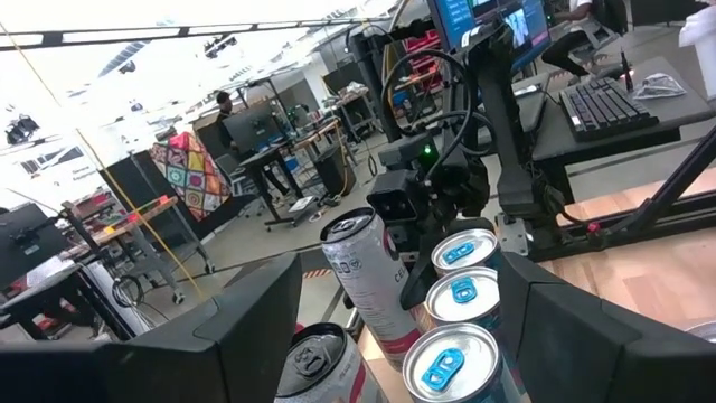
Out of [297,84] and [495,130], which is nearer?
[495,130]

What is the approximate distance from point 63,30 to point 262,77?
3.08 metres

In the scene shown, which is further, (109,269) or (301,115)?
(301,115)

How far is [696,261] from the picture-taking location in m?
0.51

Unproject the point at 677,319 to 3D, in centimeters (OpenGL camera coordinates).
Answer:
(39.2, -14.2, -44.5)

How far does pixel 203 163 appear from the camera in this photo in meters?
5.63

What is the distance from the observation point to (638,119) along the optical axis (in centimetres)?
77.5

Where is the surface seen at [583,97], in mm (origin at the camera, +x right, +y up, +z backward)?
(634, 305, -1025)

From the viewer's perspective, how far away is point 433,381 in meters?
0.18

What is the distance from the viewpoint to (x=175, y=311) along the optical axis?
354.3 centimetres

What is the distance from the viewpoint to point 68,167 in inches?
168.84

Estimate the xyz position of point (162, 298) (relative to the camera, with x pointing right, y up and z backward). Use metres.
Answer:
(-2.171, -1.021, -3.936)

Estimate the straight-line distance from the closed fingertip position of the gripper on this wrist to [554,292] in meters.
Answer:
0.04

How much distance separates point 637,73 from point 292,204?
13.541 ft

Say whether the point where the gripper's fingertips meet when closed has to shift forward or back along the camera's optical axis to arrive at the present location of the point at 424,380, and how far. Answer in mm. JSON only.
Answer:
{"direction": "forward", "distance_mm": 73}

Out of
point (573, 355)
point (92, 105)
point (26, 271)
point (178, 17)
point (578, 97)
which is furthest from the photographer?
point (92, 105)

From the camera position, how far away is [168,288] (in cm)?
411.1

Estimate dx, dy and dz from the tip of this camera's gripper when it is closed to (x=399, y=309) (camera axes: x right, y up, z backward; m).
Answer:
(0.023, -0.070, -0.200)

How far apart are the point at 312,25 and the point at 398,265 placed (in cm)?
563.6

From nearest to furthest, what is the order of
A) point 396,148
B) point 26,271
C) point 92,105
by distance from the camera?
1. point 396,148
2. point 26,271
3. point 92,105

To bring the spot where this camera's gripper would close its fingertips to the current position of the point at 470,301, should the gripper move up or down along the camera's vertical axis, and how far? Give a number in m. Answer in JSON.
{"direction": "down", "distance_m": 0.040}

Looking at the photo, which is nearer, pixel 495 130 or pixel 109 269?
pixel 495 130

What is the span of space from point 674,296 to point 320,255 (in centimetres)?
299.7

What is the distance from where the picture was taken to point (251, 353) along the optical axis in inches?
2.70

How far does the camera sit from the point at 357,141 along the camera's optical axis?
232.86 inches

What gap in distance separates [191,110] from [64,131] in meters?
1.56

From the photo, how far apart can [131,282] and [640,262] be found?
386.0 cm
